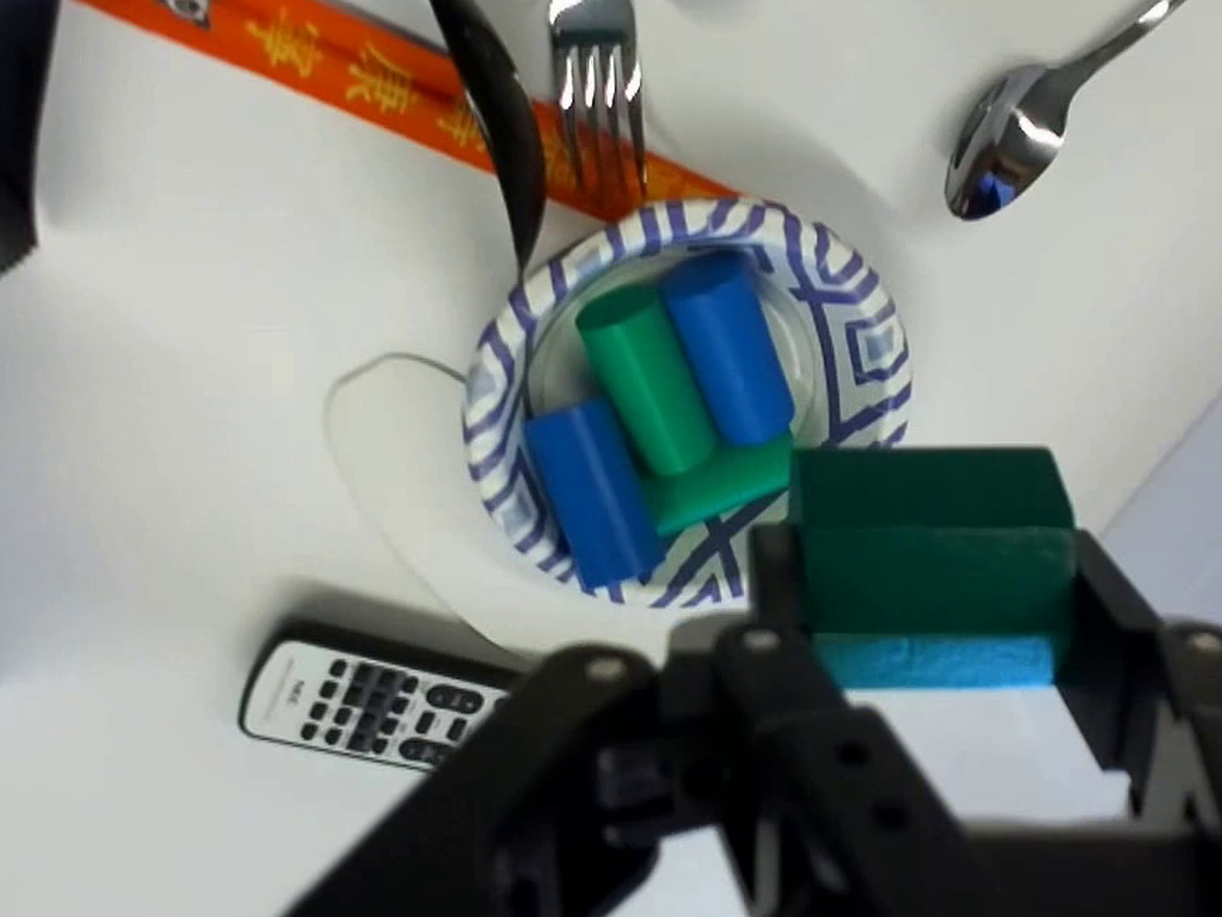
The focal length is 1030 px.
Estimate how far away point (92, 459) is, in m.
0.328
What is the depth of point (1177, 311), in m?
0.399
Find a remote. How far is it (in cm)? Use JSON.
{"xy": [367, 698], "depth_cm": 37.2}
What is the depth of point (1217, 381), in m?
0.422
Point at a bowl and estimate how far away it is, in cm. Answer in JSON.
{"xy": [830, 308], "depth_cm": 34.1}
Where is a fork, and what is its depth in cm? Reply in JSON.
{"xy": [592, 62], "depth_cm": 29.9}
